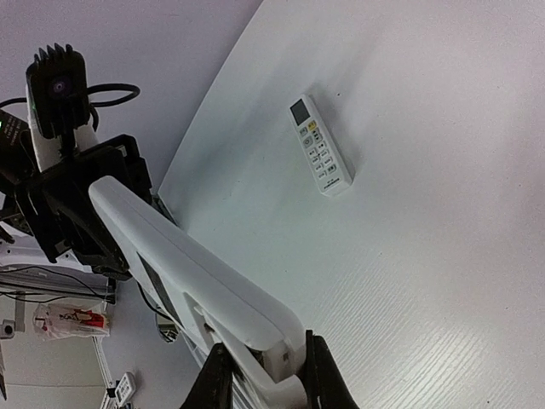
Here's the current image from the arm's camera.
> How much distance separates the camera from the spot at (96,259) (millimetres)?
165 millimetres.
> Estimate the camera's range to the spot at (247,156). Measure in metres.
0.458 metres.
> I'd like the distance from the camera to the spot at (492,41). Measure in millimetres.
221 millimetres.
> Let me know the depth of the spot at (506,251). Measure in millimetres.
193 millimetres.
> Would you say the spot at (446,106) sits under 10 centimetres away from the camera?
No.
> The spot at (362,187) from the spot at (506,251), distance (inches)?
6.6 inches.
